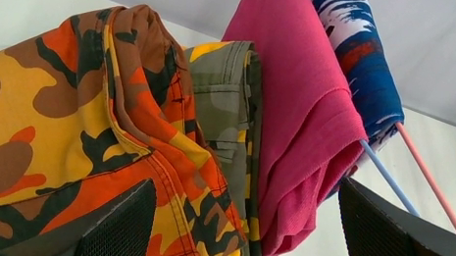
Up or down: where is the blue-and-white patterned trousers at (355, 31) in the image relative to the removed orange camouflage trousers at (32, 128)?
Up

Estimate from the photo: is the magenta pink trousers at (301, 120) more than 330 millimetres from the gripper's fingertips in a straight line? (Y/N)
N

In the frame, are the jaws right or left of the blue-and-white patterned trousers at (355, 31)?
Left

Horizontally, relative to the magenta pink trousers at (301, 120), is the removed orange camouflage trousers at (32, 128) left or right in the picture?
Left

